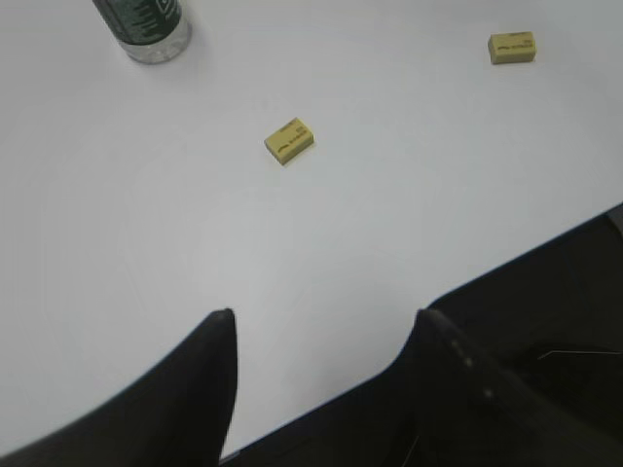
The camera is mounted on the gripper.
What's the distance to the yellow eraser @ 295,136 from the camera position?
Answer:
0.357 m
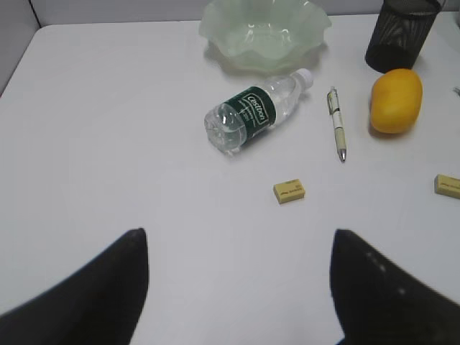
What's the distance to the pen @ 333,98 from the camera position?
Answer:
0.521 m
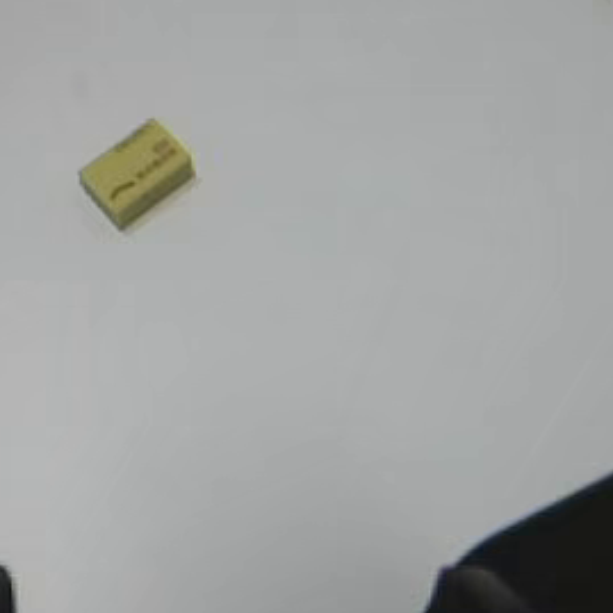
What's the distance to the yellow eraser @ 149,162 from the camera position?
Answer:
0.358 m
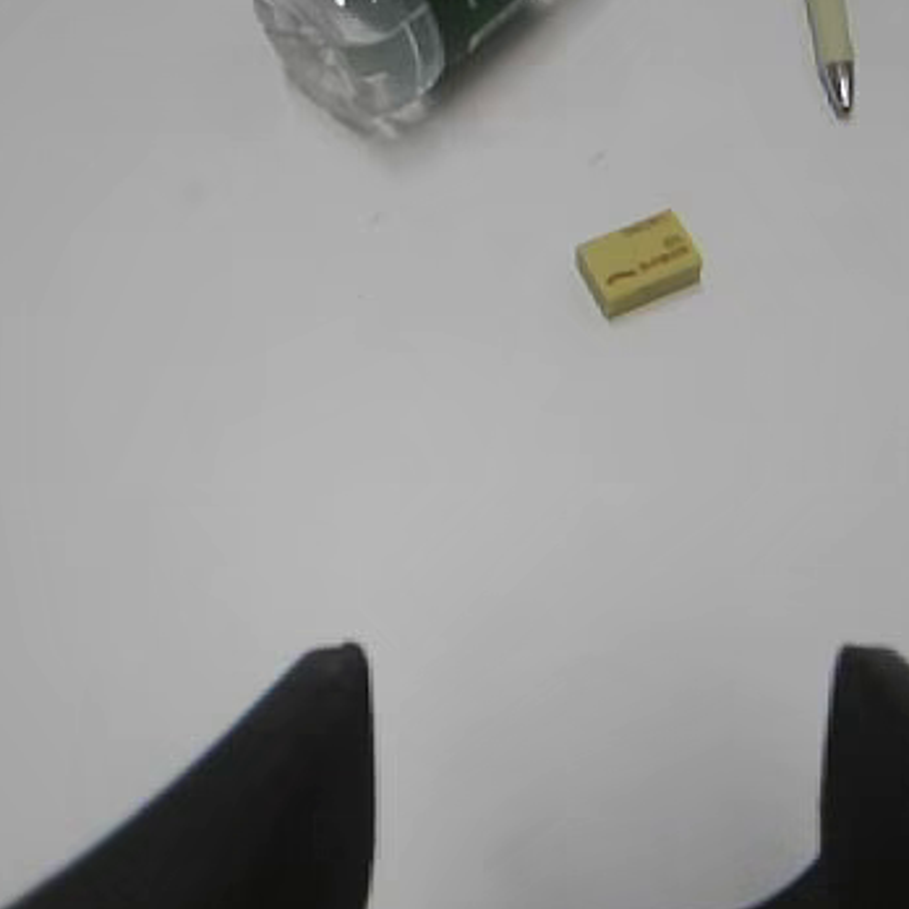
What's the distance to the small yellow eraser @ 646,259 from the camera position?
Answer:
0.373 m
